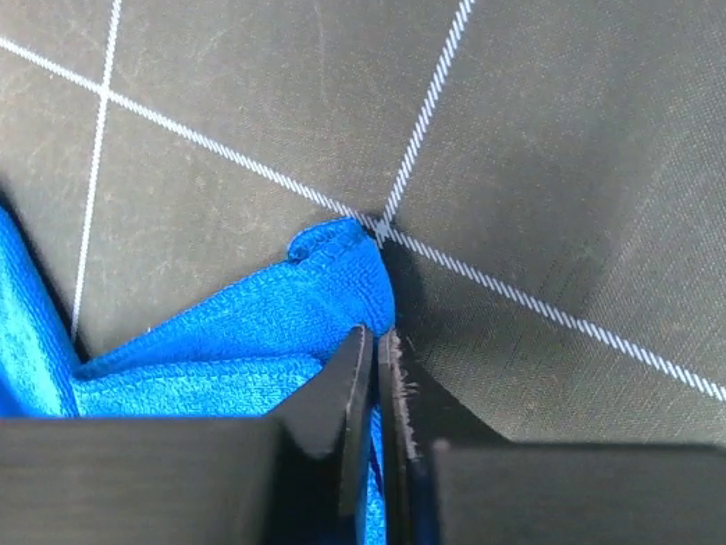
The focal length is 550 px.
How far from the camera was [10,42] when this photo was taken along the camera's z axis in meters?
0.190

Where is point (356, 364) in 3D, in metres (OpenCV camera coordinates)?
(-0.001, 0.019, 0.112)

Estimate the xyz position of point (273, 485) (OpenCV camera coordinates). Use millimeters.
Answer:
(-7, 17, 44)

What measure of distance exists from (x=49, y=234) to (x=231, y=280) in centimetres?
8.4

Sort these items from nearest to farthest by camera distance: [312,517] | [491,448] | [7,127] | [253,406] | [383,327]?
[491,448], [312,517], [383,327], [253,406], [7,127]

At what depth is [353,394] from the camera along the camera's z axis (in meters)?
0.096

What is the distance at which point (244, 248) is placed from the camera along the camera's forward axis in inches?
6.59

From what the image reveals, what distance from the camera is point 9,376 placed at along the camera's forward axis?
0.748 ft

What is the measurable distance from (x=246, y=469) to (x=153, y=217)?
0.156 meters

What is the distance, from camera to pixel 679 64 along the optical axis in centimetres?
10.7

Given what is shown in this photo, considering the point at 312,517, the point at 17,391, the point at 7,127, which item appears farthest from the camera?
the point at 17,391

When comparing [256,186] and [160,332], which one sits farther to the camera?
[160,332]

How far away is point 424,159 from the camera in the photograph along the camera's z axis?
0.445 ft

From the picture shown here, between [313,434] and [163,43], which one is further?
[163,43]

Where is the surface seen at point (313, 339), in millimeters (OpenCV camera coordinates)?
(-14, 20, 159)

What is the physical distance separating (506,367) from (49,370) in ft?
0.559

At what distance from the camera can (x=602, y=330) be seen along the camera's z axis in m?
0.126

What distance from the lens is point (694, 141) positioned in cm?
10.9

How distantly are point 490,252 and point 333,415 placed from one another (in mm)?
67

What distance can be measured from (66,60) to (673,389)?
20.4 centimetres

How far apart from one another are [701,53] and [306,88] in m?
0.092

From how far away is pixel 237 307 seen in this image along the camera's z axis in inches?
6.54

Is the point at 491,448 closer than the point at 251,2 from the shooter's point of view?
Yes
